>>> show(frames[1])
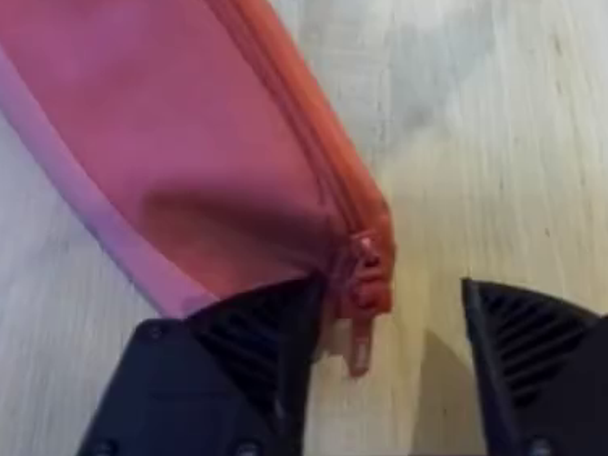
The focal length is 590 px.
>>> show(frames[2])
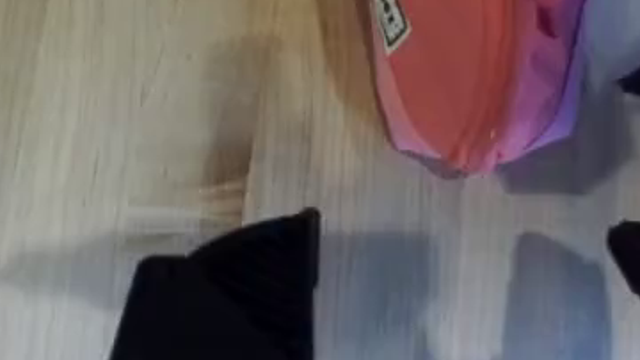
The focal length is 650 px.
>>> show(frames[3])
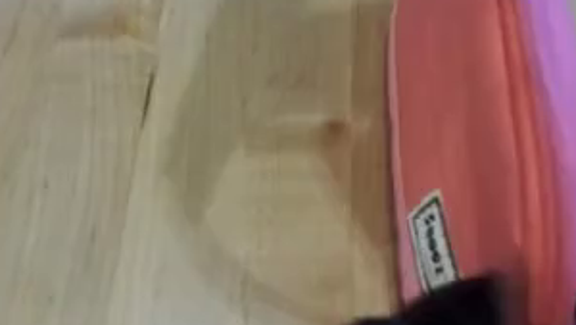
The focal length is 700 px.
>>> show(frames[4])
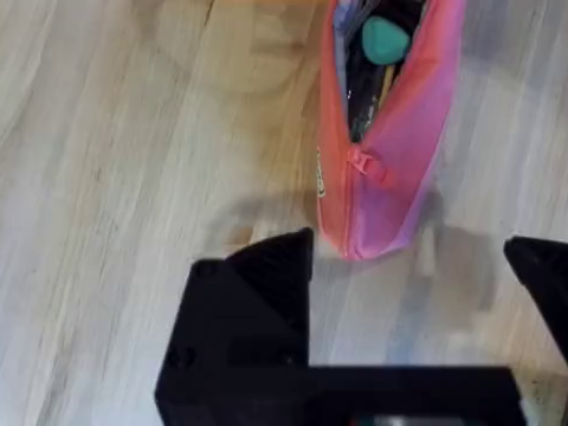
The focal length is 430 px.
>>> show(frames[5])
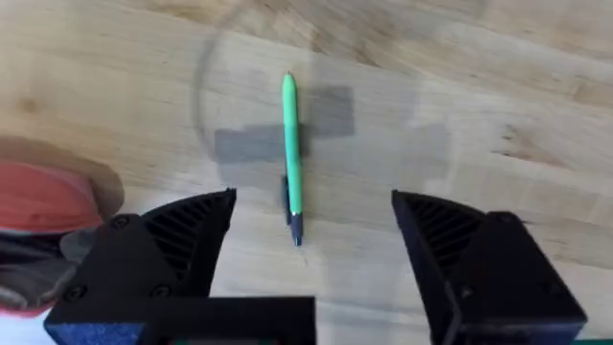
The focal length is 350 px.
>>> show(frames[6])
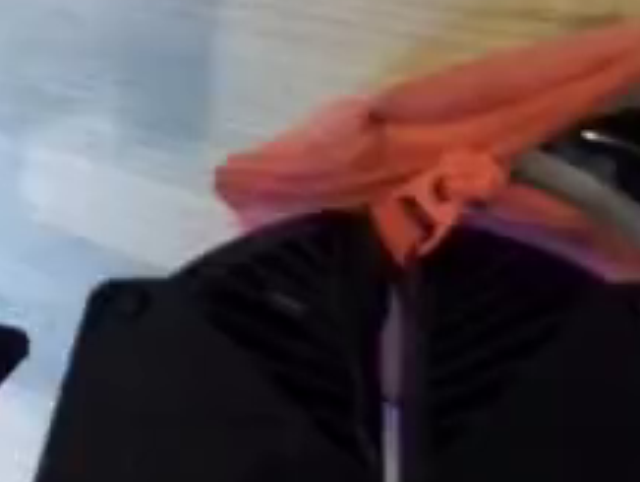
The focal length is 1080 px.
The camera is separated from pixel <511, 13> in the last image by twenty-six centimetres.
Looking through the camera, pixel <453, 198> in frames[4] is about thirty-six centimetres away.
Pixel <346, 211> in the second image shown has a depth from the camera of twenty-seven centimetres.
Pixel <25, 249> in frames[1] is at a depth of twenty-four centimetres.
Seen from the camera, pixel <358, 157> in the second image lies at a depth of twenty-seven centimetres.
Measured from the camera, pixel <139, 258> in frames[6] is thirty centimetres away.
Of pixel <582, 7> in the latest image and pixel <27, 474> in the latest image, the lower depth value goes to pixel <582, 7> in the latest image.
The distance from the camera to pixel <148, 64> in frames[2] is twenty-seven centimetres.
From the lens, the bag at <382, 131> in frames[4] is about twenty-eight centimetres away.
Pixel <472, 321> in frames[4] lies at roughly thirty-five centimetres from the camera.
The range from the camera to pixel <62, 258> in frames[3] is twenty-nine centimetres.
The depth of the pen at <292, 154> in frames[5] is twenty-eight centimetres.
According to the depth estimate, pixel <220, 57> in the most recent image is twenty-nine centimetres from the camera.
